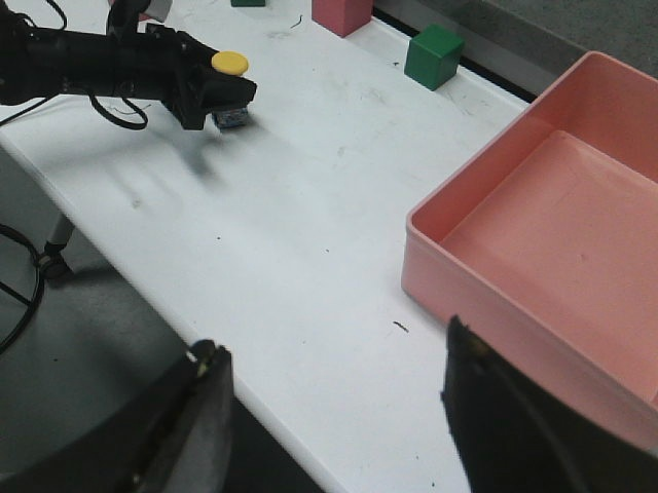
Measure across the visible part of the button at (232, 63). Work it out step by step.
Real size ≈ 3.8 cm
Edges: (211, 63), (248, 63)
Size in pixels = 248 - 211 = 37 px
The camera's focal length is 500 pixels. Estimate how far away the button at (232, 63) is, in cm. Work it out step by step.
Distance from the camera = focal length · real size / size in pixels = 500 · 3.8 / 37 = 51.4 cm
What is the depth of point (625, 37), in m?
0.546
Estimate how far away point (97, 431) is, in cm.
7.7
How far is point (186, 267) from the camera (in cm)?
47.3
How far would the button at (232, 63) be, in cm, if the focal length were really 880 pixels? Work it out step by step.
Distance from the camera = focal length · real size / size in pixels = 880 · 3.8 / 37 = 90.4 cm
